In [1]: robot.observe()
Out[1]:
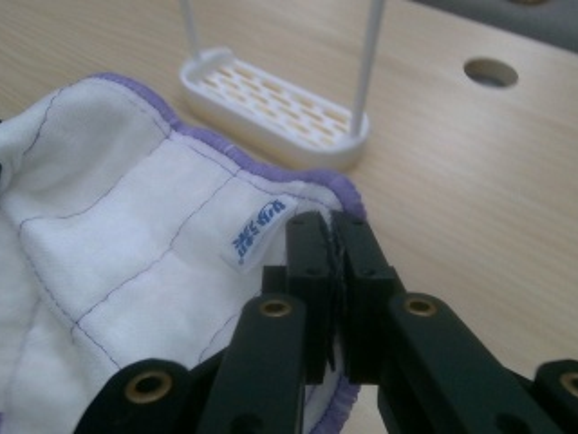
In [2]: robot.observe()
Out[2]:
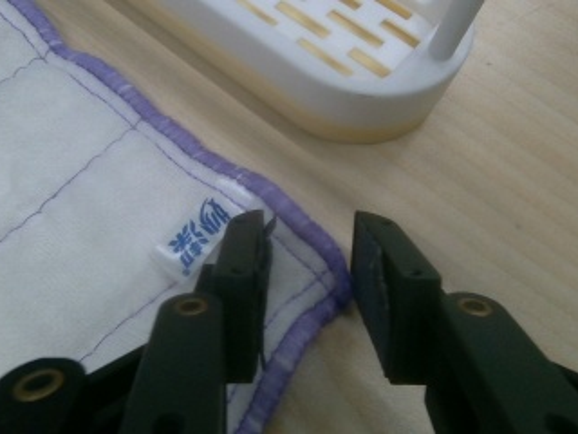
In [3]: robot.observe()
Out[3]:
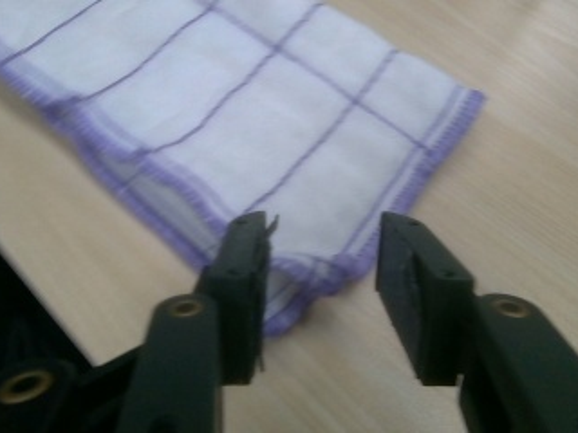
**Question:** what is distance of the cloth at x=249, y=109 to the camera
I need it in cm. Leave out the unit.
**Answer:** 17.6

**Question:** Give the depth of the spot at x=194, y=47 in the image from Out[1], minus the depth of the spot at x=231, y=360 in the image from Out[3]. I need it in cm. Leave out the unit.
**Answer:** 24.9

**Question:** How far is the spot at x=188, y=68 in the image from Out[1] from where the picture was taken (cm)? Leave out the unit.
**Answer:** 32.5

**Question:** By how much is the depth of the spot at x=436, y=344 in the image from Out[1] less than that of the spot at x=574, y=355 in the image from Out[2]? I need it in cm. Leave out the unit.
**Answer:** 5.3

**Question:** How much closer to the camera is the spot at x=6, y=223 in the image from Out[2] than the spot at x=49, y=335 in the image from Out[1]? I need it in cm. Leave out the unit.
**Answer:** 5.3

